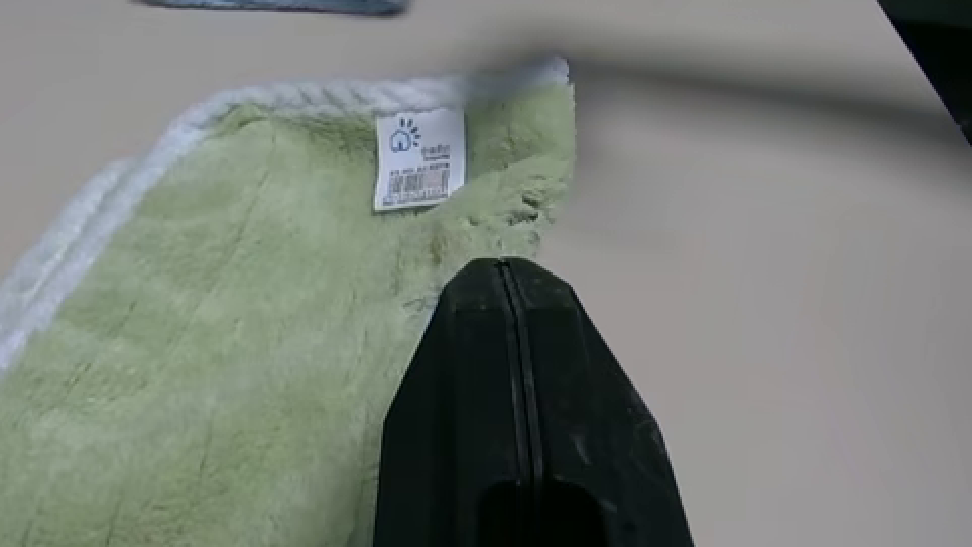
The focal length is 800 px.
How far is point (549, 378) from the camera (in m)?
0.093
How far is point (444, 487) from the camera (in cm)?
8.2
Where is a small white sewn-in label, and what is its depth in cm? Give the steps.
Location: (420, 146)
Edge pixels: (419, 114), (419, 206)
Size in the image = 206 − 114 = 92 px
Real size ≈ 2.8 cm
Depth = focal length × real size ÷ size in the image = 800 × 2.8 ÷ 92 = 24.3 cm
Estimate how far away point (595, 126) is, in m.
0.375
